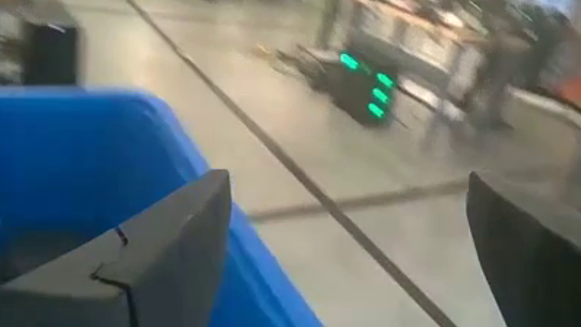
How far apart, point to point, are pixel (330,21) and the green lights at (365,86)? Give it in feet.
3.7 feet
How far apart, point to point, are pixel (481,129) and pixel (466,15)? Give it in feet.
2.9 feet
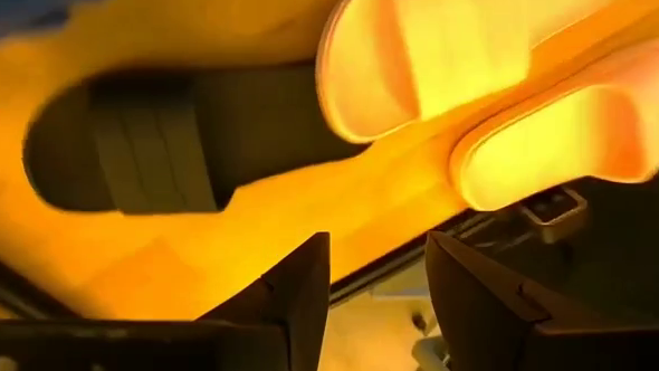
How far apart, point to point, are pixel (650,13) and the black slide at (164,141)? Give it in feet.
1.3 feet
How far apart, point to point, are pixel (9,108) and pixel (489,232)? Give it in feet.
1.4 feet
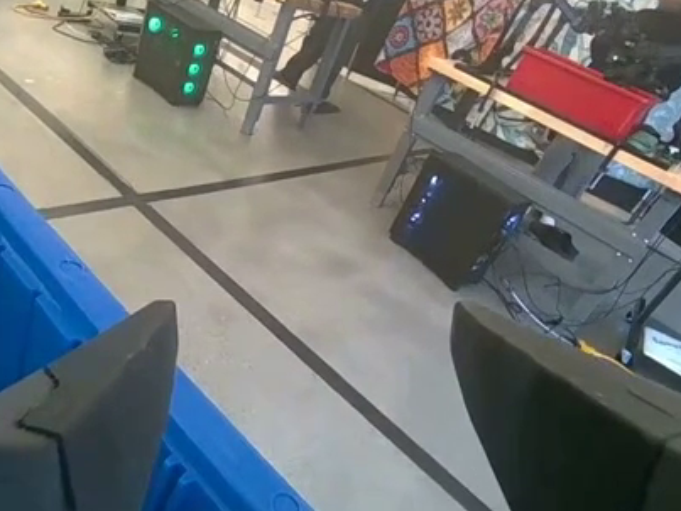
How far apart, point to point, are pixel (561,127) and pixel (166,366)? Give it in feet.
8.5 feet
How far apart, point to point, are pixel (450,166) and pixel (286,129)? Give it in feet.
4.4 feet
